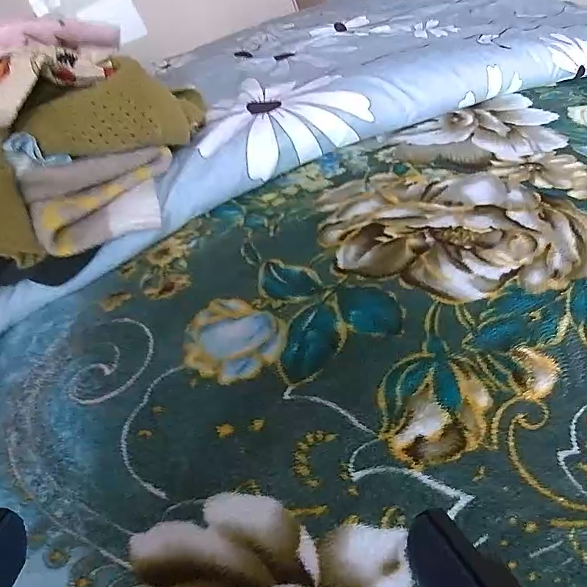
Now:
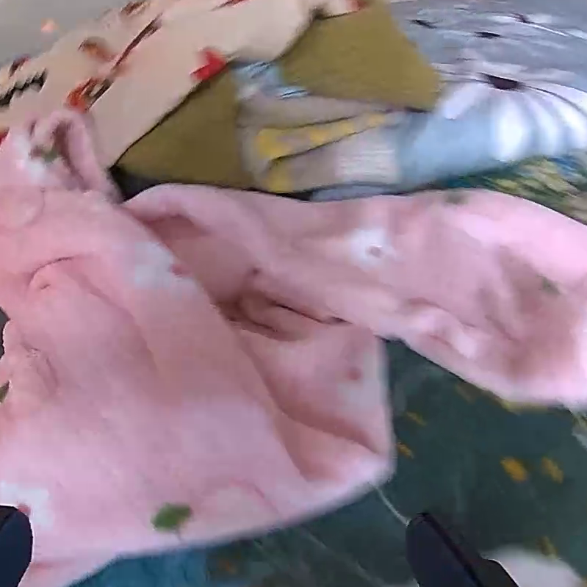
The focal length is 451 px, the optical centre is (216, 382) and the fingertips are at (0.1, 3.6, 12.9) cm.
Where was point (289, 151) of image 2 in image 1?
[67, 221]
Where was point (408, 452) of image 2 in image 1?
[149, 434]
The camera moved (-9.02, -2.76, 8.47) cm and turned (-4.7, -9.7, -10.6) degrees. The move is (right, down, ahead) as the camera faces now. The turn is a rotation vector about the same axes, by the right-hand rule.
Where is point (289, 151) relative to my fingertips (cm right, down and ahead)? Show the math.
In image 1: (67, 221)
Lens distortion: too large to triangulate
Depth ≈ 29.3 cm
Right of the camera ≈ 5.3 cm
Down from the camera ≈ -16.7 cm
Offset = (right, down, depth) - fingertips = (5.3, -16.7, 29.3) - (0.1, 3.6, 12.9) = (5.2, -20.3, 16.4) cm
If I closed now, would that point be between the fingertips? no
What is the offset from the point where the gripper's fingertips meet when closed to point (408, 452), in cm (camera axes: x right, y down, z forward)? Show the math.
In image 1: (149, 434)
Lens distortion: too large to triangulate
Depth ≈ 20.1 cm
Right of the camera ≈ 9.2 cm
Down from the camera ≈ 3.4 cm
Offset = (right, down, depth) - fingertips = (9.2, 3.4, 20.1) - (0.1, 3.6, 12.9) = (9.1, -0.2, 7.2) cm
If I closed now, would that point be between the fingertips? no
